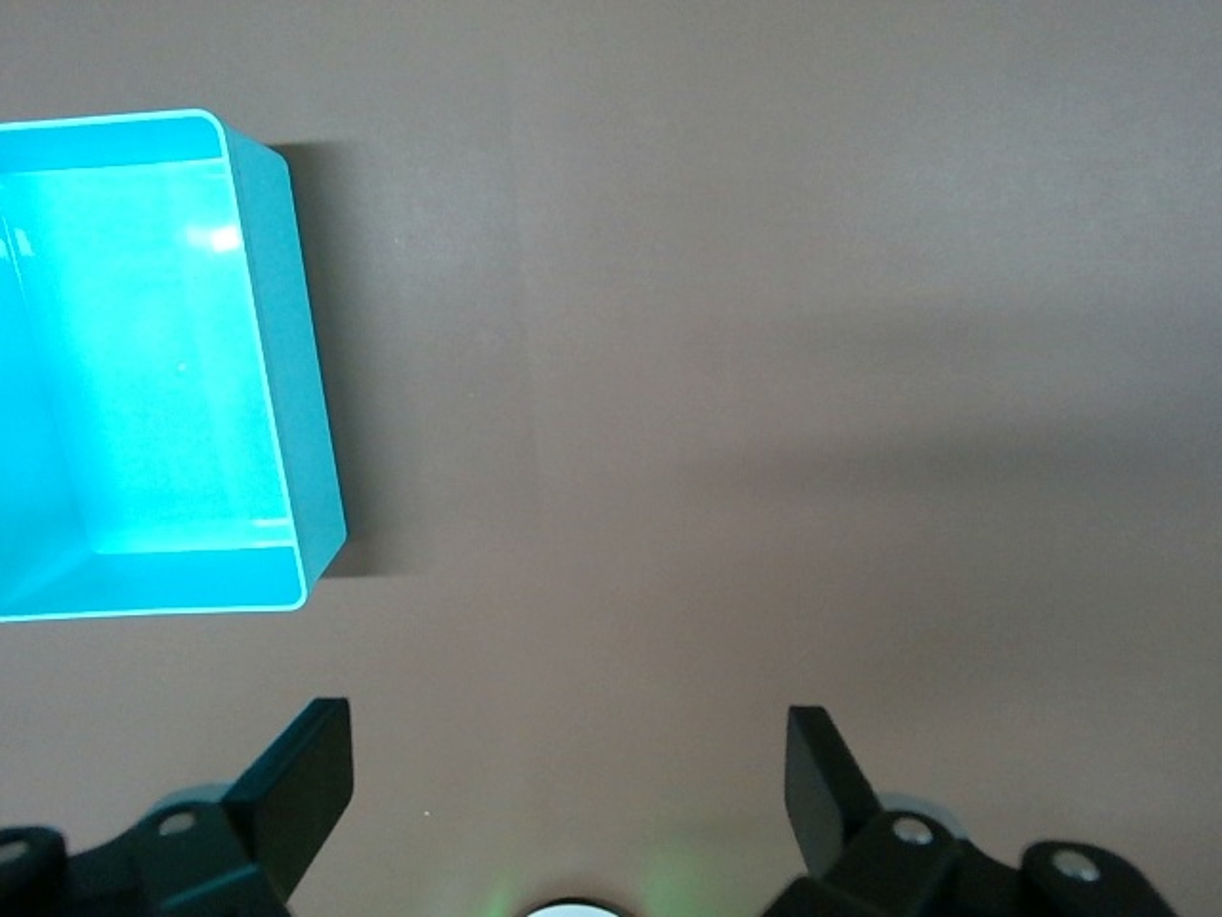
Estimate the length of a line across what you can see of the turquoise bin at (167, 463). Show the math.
Physical size ≈ 33.0 cm
Opposite edges: (157, 114), (174, 612)
Size in the image = √((174 - 157)² + (612 - 114)²) = 498 px
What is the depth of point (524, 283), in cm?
54.5
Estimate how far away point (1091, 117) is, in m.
0.502
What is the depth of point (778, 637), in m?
0.616
